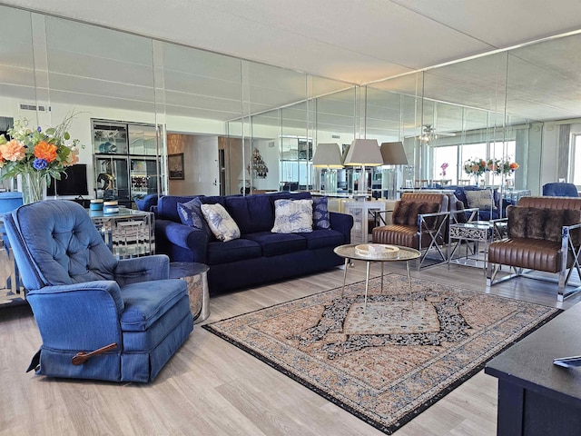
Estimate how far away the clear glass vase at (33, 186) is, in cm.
309.4
